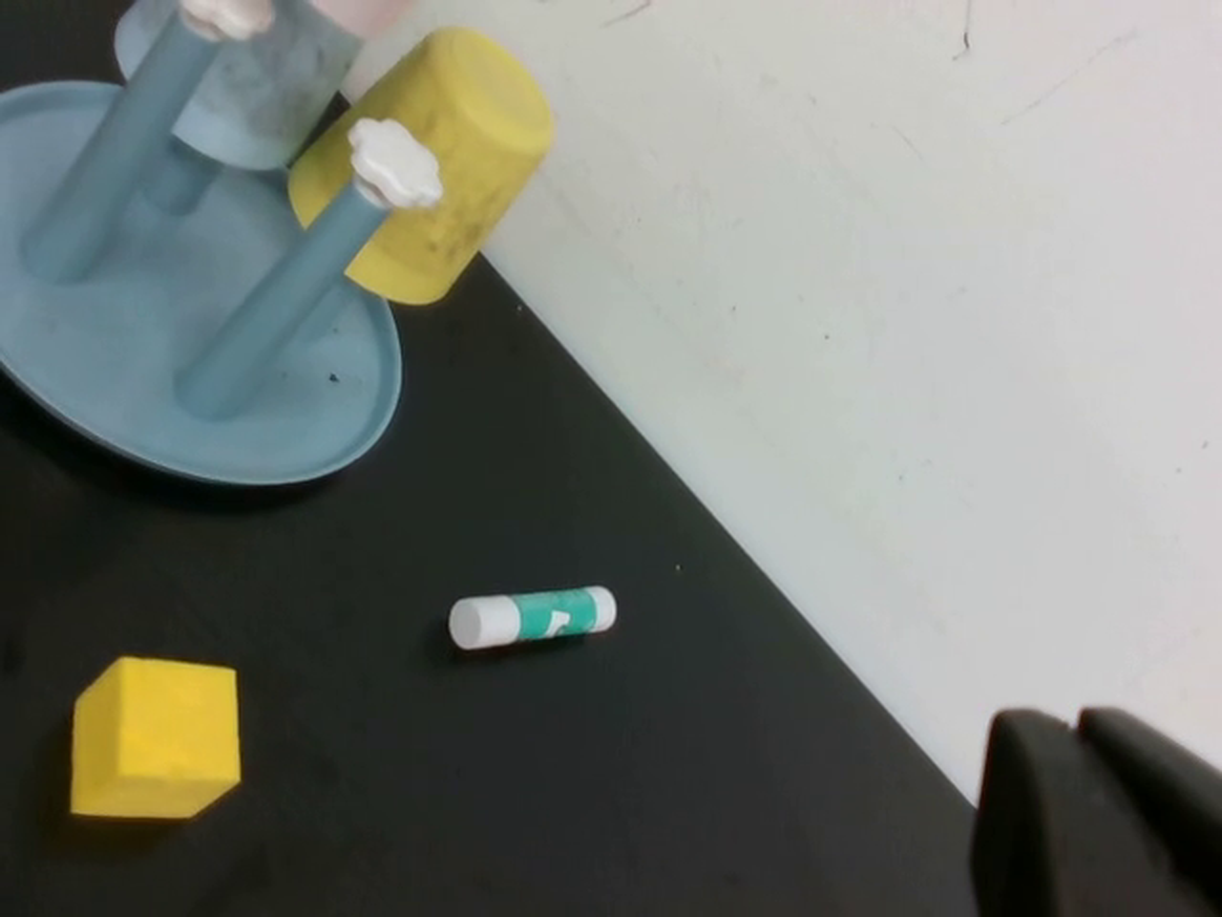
estimated width of the yellow block at (155, 725) - 45 mm
